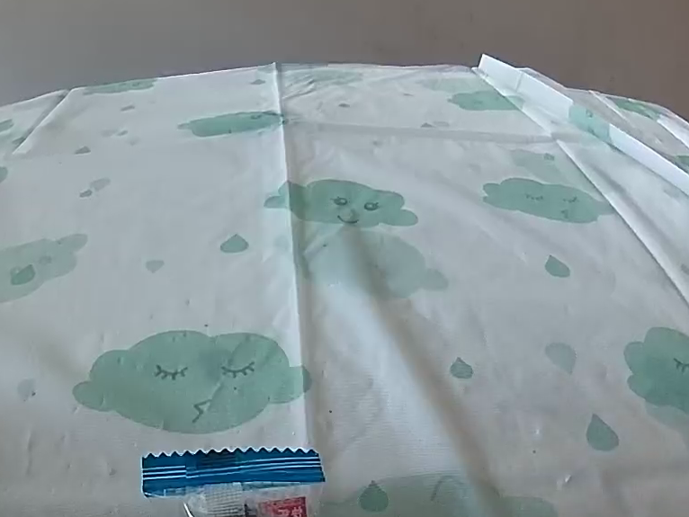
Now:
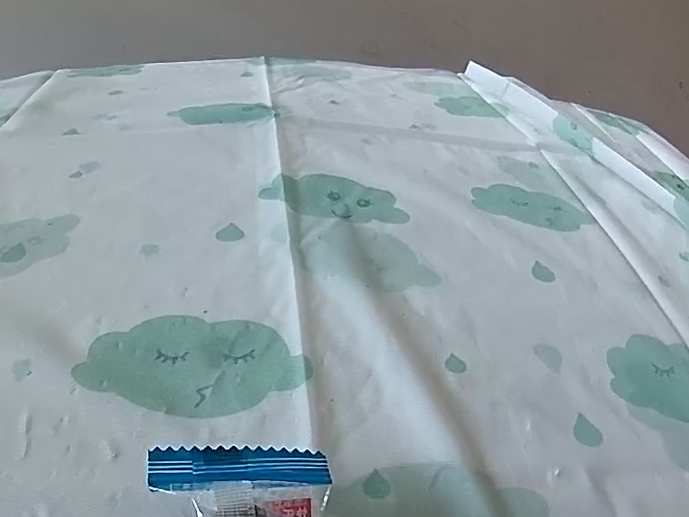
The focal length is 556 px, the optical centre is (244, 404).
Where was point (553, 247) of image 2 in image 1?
[568, 241]
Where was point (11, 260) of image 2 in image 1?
[20, 282]
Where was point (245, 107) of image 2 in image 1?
[254, 115]
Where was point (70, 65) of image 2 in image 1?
[85, 83]
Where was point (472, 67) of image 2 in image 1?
[486, 60]
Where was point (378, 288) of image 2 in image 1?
[382, 294]
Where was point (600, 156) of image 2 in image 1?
[618, 144]
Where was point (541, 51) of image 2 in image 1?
[560, 41]
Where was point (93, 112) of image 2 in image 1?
[104, 130]
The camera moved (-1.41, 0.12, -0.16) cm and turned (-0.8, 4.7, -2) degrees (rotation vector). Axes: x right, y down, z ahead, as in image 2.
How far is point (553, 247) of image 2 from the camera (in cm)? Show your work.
Same point in image 1: (568, 241)
Lens distortion: too large to triangulate
Depth ≈ 22.2 cm
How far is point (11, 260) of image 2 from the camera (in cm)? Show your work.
Same point in image 1: (20, 282)
Lens distortion: too large to triangulate
Depth ≈ 21.2 cm
